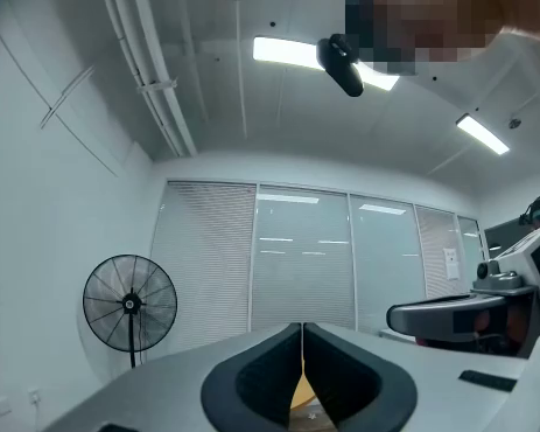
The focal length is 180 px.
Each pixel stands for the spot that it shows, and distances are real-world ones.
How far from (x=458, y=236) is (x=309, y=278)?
2.773 meters

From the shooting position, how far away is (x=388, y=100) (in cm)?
191.3

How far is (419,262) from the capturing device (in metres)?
1.783

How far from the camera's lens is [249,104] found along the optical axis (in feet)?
7.548

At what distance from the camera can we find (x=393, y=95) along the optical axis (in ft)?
5.966

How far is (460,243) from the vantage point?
1903mm

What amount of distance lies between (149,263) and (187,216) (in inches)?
25.53

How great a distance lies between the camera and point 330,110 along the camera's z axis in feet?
7.347

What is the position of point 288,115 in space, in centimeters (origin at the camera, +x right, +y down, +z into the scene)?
(22.4, -143.5, 238.4)

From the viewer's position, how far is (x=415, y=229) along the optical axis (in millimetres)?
1952

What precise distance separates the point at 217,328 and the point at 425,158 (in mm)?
4107

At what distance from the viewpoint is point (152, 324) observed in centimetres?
129.8

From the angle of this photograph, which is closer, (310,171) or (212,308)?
(212,308)

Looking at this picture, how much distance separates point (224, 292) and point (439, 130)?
387.7cm

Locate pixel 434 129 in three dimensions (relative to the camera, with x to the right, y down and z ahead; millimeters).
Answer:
(2545, -1537, 2025)

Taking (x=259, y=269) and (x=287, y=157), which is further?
(x=287, y=157)
